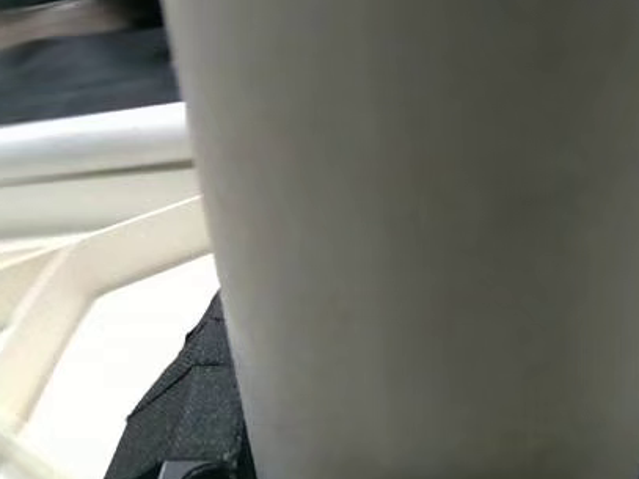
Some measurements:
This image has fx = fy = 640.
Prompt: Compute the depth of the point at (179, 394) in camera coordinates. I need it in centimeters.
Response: approximately 7 centimeters

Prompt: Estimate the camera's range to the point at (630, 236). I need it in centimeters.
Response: approximately 5 centimeters

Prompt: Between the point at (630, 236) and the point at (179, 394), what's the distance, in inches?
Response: approximately 2 inches

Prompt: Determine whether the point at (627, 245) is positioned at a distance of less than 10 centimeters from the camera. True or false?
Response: true

